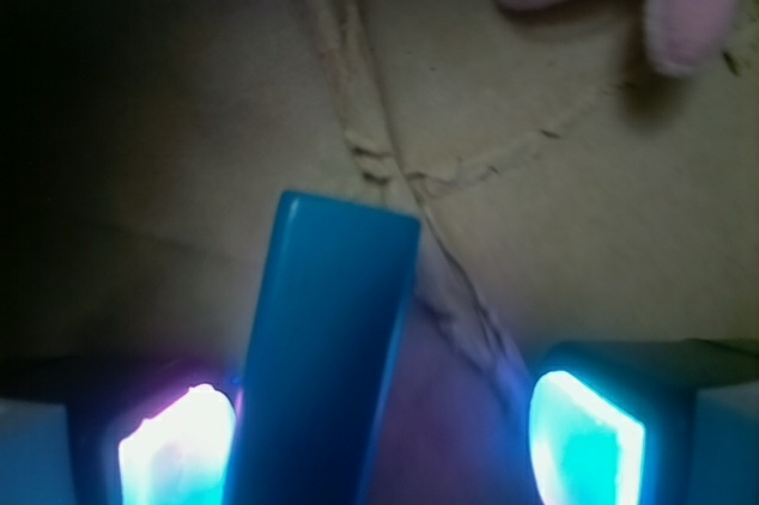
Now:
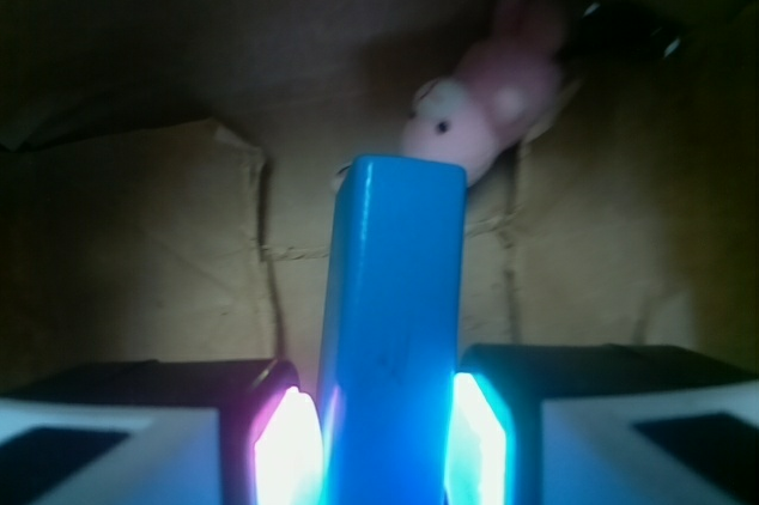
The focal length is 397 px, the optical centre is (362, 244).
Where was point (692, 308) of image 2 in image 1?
out of view
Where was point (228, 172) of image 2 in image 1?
[278, 32]
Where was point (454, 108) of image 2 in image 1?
out of view
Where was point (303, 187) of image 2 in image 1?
[444, 20]
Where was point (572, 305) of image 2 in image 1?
out of view
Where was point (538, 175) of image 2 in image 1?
out of view
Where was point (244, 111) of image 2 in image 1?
out of view
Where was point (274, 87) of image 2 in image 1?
out of view
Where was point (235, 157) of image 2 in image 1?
out of view
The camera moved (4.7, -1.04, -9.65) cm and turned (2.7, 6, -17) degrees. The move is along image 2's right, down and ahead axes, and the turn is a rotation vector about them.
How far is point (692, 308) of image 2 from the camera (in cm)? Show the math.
Match in image 1: out of view, so can't triangulate
Estimated depth: about 17.7 cm
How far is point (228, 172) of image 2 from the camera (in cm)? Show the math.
Match in image 1: (278, 32)
Lens distortion: small
With the camera's turn undone = (278, 32) rotated by (-2.7, -6, 17) degrees = (300, 30)
Parallax in y = 30 - 172 = -142 px
Pixels from centre = 30 - 244 = -214 px
Depth = (focal length * move down - pixels from centre * move ahead) / parallax = (397 * (-1.04) - (-214) * (-9.65)) / (-142) = (-412.88 - 2065.1) / (-142) = -2477.98 / (-142) = 17.5 cm
